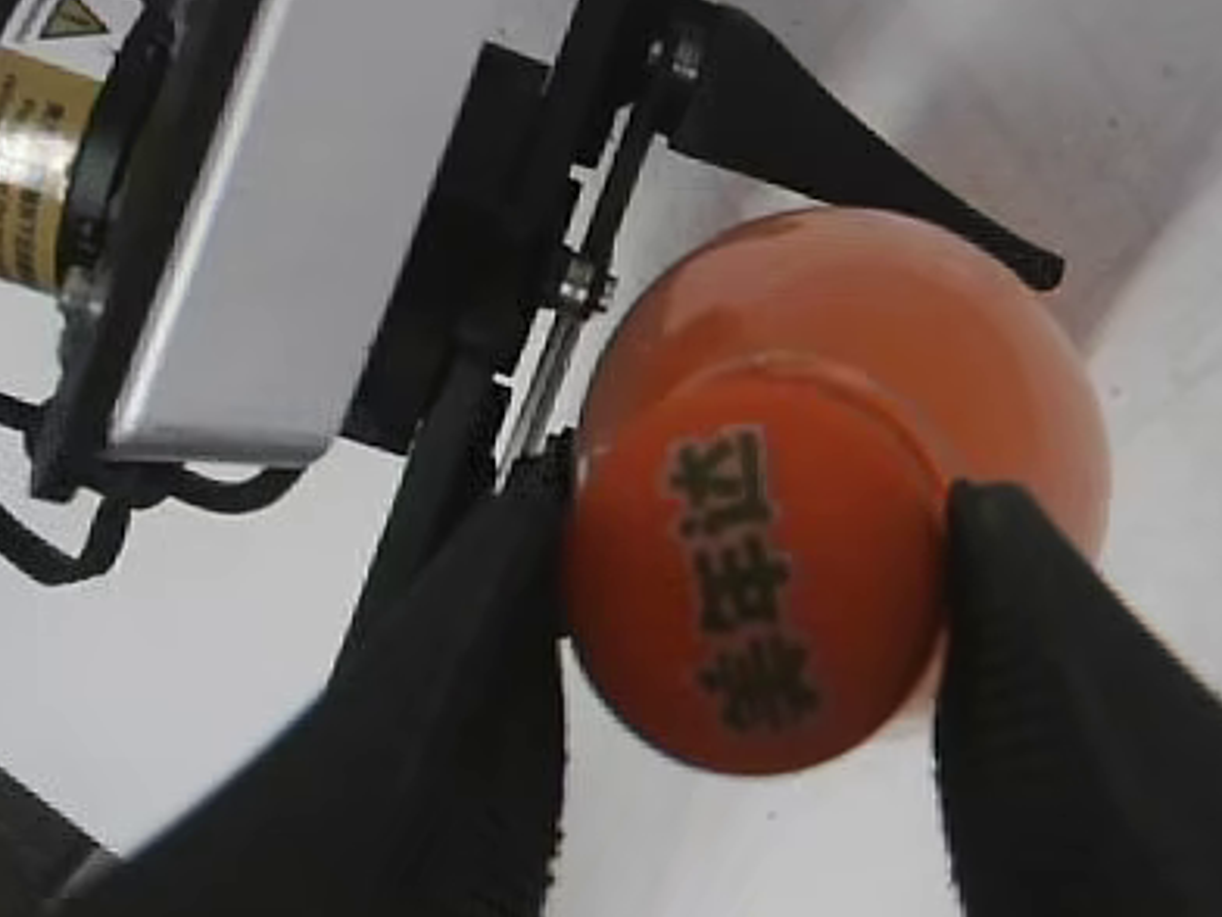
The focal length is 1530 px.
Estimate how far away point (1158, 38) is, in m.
0.339
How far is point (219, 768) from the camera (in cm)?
37.9
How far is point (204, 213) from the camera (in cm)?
15.6
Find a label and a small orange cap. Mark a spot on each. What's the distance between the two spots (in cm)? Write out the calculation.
Label: pixel (70, 23), depth ≈ 21.7 cm
Small orange cap: pixel (755, 519), depth ≈ 11.1 cm
Difference across the image ≈ 11.2 cm
Depth difference = 21.7 − 11.1 = 10.6 cm
Straight-line distance = √(difference across the image² + depth difference²) = √(11.2² + 10.6²) = 15.4 cm
